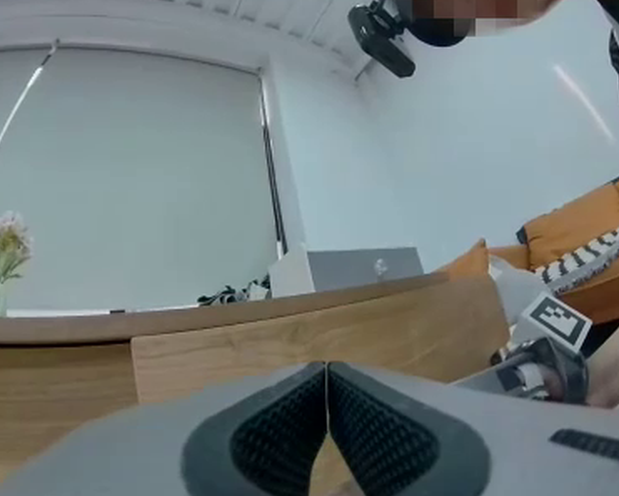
Question: Does the spot at (197, 182) sit beyond the 0.56 m mark from the camera? Reply YES or NO.
Answer: YES.

Question: Is it the case that the spot at (416, 151) lies farther from the camera than the spot at (332, 69)? Reply YES or NO.
Answer: NO.

Question: Given the spot at (95, 284) and the spot at (494, 97), return the one farther from the camera.
Answer: That's the spot at (494, 97).

Question: Estimate how far from the lens the spot at (409, 139) is. (Unit: m)
Answer: I'd say 1.86 m.

Question: How far off is the spot at (409, 139) from the spot at (494, 97)? (Unit: m)
Answer: It comes to 0.73 m.

